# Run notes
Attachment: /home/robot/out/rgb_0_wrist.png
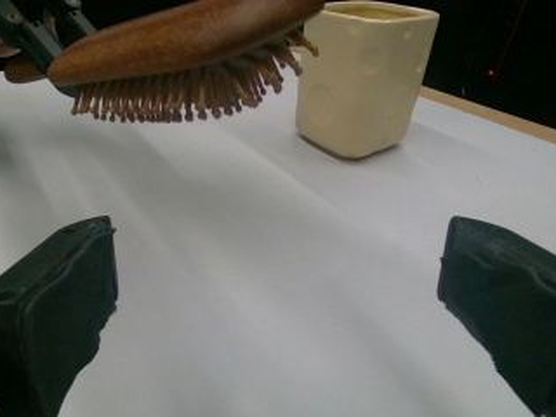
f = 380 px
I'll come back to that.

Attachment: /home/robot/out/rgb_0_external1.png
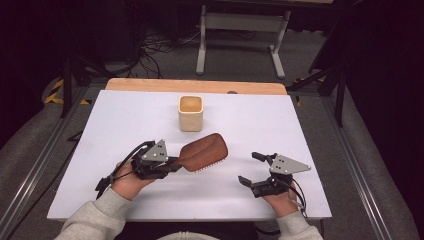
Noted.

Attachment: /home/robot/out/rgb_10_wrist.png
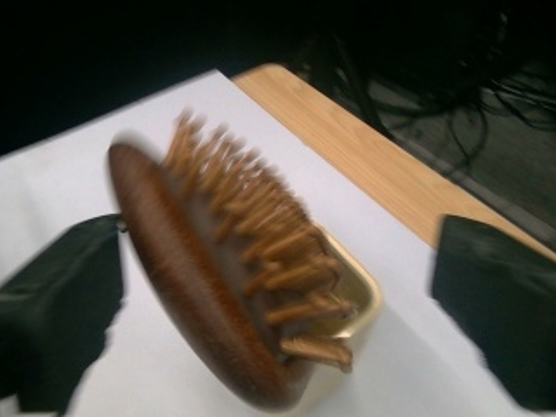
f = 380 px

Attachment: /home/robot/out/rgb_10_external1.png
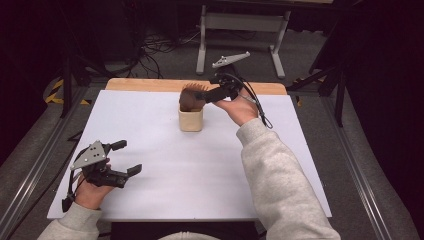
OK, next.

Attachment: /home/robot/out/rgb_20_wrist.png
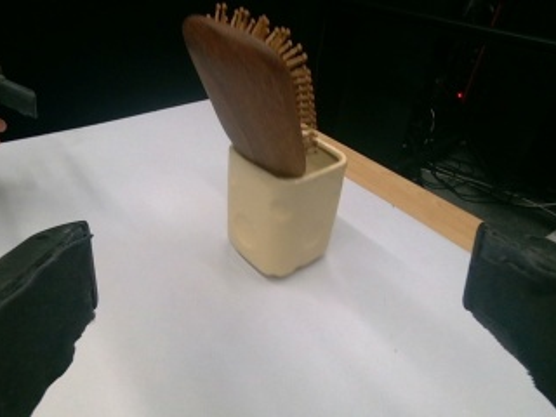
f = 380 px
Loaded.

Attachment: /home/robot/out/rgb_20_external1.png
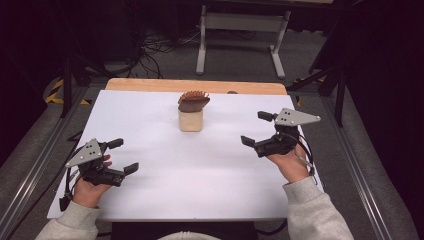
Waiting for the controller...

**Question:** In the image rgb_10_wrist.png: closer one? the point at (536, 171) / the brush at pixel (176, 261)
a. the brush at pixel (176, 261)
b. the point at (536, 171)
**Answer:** a. the brush at pixel (176, 261)

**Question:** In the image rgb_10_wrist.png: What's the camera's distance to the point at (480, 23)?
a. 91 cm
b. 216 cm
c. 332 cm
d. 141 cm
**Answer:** d. 141 cm

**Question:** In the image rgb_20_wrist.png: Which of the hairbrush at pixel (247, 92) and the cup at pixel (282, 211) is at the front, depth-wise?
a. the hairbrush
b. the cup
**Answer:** a. the hairbrush

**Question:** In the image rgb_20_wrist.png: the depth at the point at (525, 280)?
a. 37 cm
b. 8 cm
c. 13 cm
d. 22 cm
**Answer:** b. 8 cm

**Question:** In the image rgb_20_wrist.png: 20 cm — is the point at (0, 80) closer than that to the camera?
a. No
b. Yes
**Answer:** a. No

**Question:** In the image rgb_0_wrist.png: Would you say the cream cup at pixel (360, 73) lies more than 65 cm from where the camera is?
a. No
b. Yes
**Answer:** a. No

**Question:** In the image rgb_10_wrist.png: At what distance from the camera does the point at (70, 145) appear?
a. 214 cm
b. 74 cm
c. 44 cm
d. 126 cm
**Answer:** c. 44 cm

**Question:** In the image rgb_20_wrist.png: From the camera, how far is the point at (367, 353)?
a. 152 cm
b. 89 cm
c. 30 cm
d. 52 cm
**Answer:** c. 30 cm

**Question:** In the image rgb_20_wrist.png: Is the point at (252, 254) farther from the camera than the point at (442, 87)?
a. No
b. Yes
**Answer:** a. No

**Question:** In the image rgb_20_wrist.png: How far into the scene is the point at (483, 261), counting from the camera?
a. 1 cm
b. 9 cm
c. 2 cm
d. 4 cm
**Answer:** b. 9 cm

